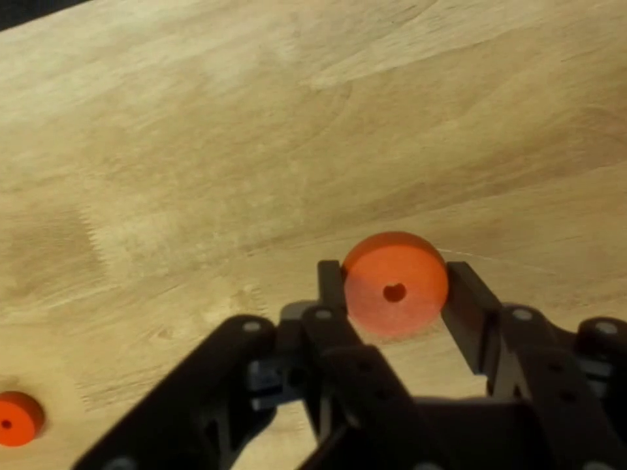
So how far away from us is pixel (554, 344) in this picture in mm? No need to be exact. Digits only.
111

Which one is more in the foreground, pixel (110, 184) or pixel (270, 335)?
pixel (270, 335)

At what distance from the camera does pixel (125, 443) appear in mm? No need to be exact. Digits only.
81

Tell me if pixel (464, 376) is nearer to the camera than 130mm.
no

Tell me if pixel (565, 202) is beyond 400mm from the camera.
no

What is the distance between the camera and pixel (191, 57) in mm? No need to be exact. Digits only.
241

Between pixel (464, 376) and pixel (191, 57), what's the distance in mm? No need to be exact. Digits only.
236

